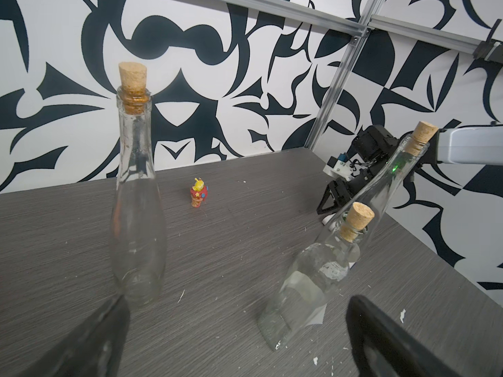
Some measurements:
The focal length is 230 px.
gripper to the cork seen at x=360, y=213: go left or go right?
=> Right
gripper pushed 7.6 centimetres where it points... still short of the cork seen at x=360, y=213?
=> Yes
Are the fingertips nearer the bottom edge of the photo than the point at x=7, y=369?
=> No
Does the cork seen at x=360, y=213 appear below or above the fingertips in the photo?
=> Above
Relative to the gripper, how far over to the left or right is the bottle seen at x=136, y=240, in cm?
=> Left: 11.7 centimetres
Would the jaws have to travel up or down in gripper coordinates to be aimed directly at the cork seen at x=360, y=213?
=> Down
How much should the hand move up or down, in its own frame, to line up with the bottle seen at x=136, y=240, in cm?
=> Down: 10.1 centimetres
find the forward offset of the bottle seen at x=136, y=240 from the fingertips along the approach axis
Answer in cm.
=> About 15.5 centimetres
